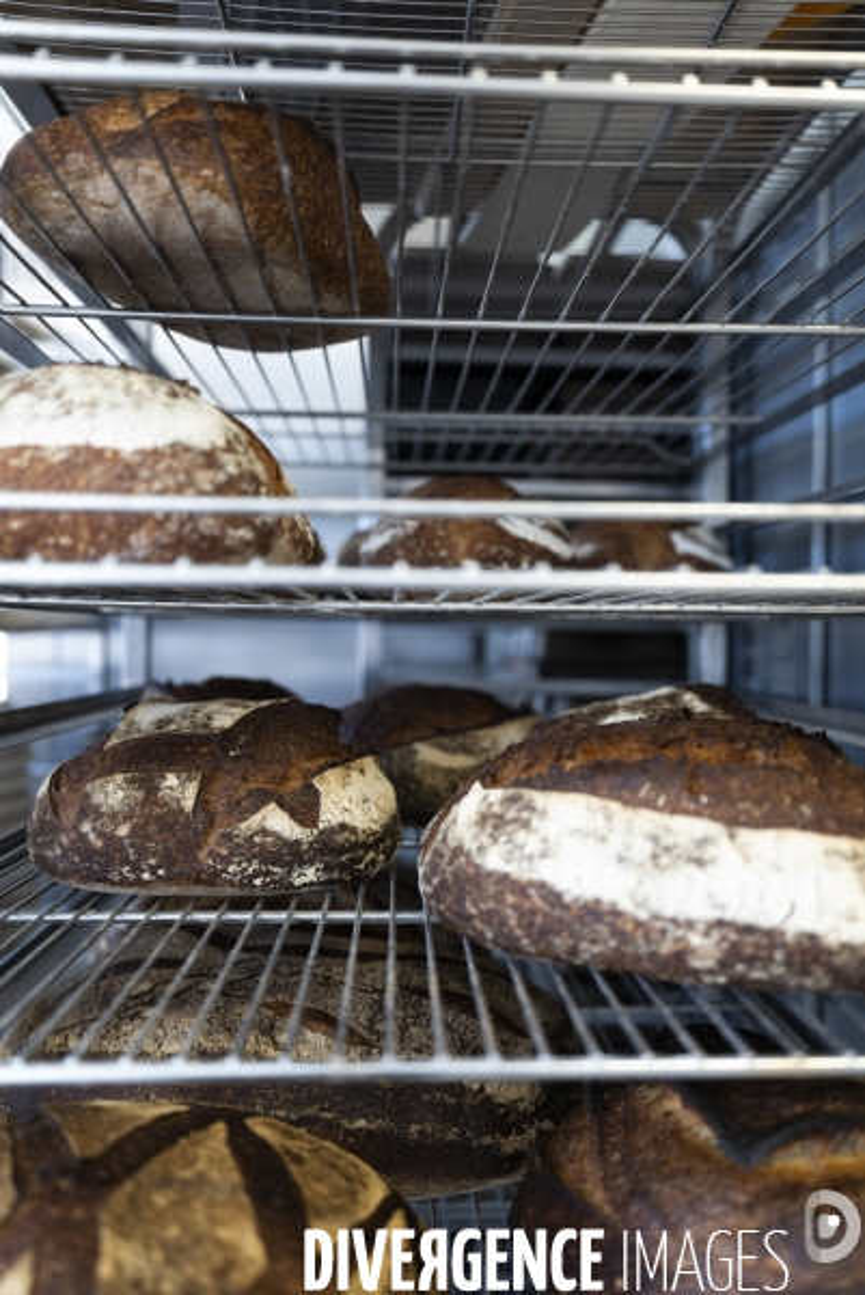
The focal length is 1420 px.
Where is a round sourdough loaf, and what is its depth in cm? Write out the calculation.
Pixel: (216, 803)
Edges: (35, 812), (393, 795)
Size in pixels = sqrt((393 - 35)**2 + (812 - 795)**2) = 358 px
Real size ~ 22.0 cm
Distance = focal length * real size / size in pixels = 1420 * 22.0 / 358 = 87.3 cm
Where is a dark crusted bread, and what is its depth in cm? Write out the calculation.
Pixel: (328, 1110)
Edges: (70, 980), (566, 1106)
Size in pixels = sqrt((566 - 70)**2 + (1106 - 980)**2) = 512 px
Real size ~ 30.6 cm
Distance = focal length * real size / size in pixels = 1420 * 30.6 / 512 = 84.9 cm
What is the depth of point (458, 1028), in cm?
87.3
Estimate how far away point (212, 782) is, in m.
0.876
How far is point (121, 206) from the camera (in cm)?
79.7
